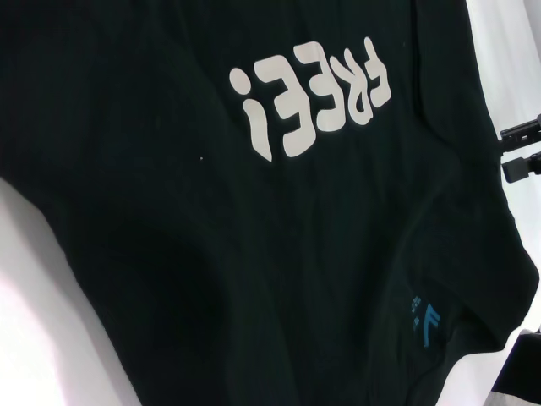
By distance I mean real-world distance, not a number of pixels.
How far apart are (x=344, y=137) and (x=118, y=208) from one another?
0.580ft

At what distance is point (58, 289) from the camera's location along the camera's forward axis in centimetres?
16.8

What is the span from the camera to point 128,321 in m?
0.173

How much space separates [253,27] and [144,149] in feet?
0.380

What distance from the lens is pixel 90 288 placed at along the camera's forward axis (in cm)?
16.8

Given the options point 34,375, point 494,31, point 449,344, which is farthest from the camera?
point 494,31

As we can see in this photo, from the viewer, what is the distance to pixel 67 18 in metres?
0.170

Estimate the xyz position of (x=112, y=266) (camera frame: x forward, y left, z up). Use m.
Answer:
(0.167, 0.049, -0.020)

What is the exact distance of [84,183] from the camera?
0.160m

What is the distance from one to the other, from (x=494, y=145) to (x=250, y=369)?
0.362 meters

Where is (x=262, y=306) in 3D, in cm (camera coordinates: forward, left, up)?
(20.9, 0.1, -4.1)

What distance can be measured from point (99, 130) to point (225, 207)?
0.175ft

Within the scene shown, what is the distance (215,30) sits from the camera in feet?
0.785

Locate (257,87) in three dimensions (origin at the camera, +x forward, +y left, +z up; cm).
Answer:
(25.7, 0.4, 5.9)

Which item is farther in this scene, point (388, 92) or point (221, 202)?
point (388, 92)

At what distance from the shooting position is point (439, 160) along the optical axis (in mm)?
396

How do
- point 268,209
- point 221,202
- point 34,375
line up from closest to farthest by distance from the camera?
1. point 34,375
2. point 221,202
3. point 268,209

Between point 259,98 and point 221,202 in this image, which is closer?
point 221,202

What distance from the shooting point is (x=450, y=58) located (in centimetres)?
44.6

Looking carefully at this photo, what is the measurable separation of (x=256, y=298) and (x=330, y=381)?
0.077 meters

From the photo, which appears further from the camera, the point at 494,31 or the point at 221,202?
the point at 494,31

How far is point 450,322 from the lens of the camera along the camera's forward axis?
0.351 meters

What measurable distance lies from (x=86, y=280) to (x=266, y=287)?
0.275ft
